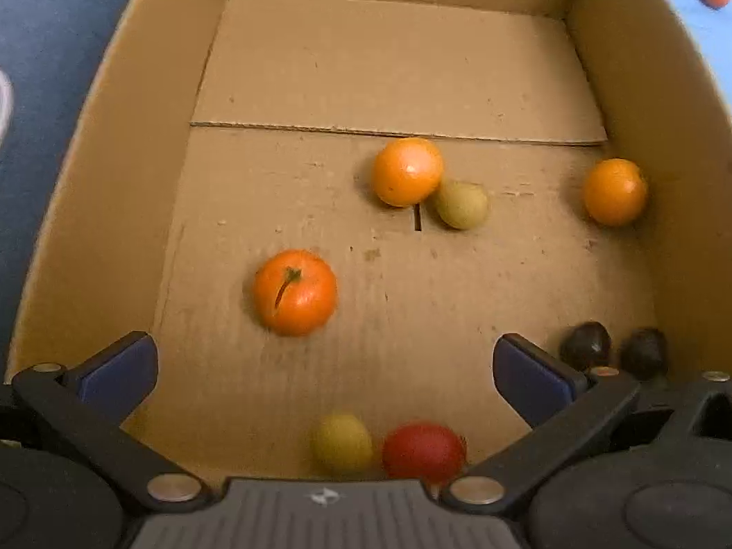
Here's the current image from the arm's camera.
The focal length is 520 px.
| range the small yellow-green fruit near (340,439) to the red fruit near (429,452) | 40 millimeters |
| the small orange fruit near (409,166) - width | 37 millimeters |
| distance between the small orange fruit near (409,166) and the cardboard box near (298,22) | 160 millimeters |
